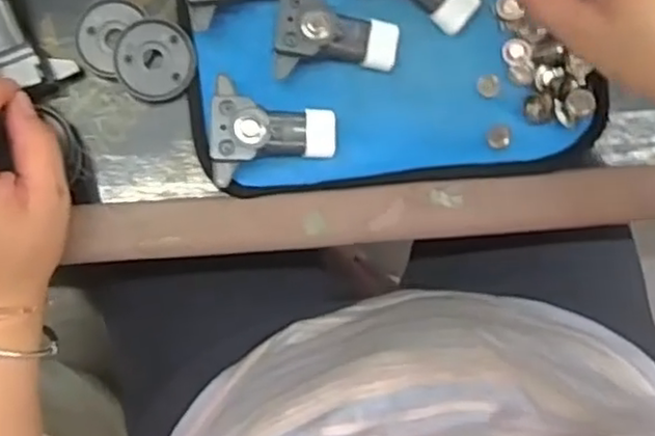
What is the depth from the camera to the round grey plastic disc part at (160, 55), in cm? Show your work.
Edges: (154, 18), (154, 104)
Physical span across the line of sight ≈ 4.6 cm
Span in the image = 104 - 18 = 86 px
Focal length ≈ 690 px
Distance = focal length × physical span / span in the image = 690 × 4.6 / 86 = 36.9 cm
